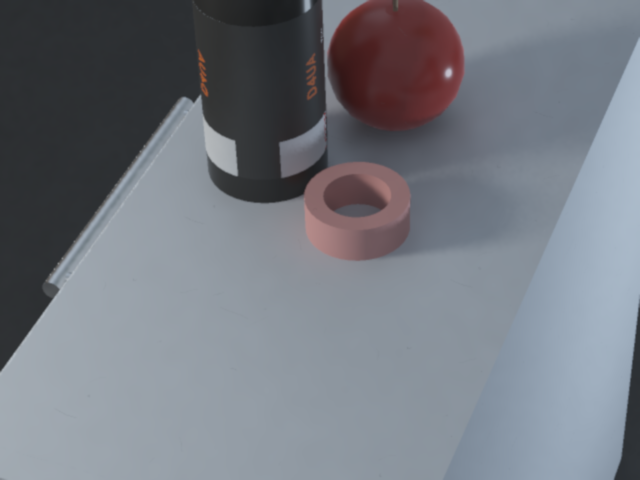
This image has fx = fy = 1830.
Prompt: Say the depth of the surface at (246, 329). No need to be exact.
Response: About 0.82 meters.

Prompt: Can you see whether the surface at (630, 335) or the surface at (513, 315) is farther from the camera?
Response: The surface at (630, 335).

Prompt: Judging by depth only, is the surface at (106, 402) nearer to the viewer than the surface at (590, 84)? Reply YES or NO.
Response: YES.

Prompt: Distance of the surface at (615, 459) from the lens? No need to be exact.
Response: About 1.30 meters.

Prompt: Less than 0.4 meters between the lens and the surface at (405, 182)? Reply YES or NO.
Response: NO.

Prompt: what's the real distance the surface at (106, 402) to the surface at (590, 84)
No need to be exact.
Response: About 0.32 meters.

Prompt: how far is it the surface at (405, 182) to the surface at (246, 329)
No need to be exact.
Response: About 0.11 meters.

